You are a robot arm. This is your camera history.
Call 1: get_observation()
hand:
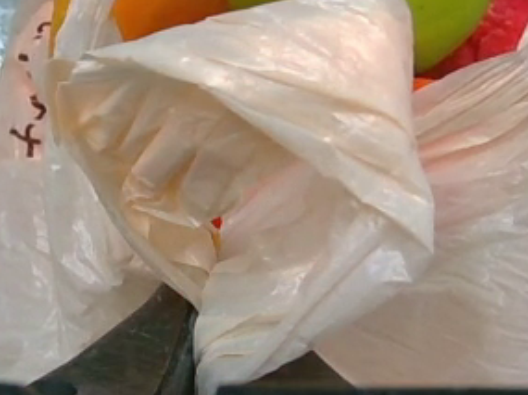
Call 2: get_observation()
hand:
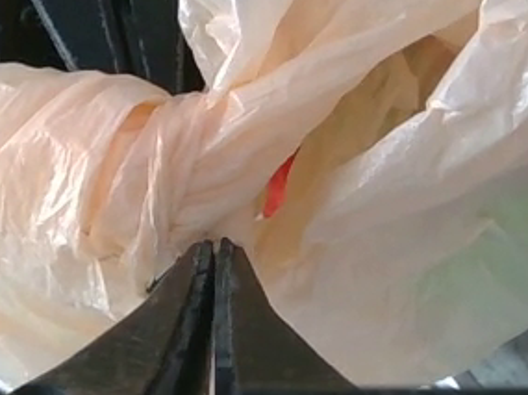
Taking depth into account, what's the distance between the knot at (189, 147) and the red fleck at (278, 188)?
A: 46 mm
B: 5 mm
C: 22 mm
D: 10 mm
C
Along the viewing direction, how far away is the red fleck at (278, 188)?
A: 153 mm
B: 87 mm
A
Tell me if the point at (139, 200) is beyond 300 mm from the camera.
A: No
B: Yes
A
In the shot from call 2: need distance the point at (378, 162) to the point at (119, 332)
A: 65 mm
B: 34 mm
A
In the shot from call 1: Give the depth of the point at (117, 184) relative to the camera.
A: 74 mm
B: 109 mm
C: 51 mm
B
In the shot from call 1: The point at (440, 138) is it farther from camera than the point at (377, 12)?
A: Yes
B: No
A
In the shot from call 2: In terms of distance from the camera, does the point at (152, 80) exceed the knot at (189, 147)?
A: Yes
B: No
A
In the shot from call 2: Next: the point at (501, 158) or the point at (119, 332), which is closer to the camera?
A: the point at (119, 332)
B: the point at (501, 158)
A
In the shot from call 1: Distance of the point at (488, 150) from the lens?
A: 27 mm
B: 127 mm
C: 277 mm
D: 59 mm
B
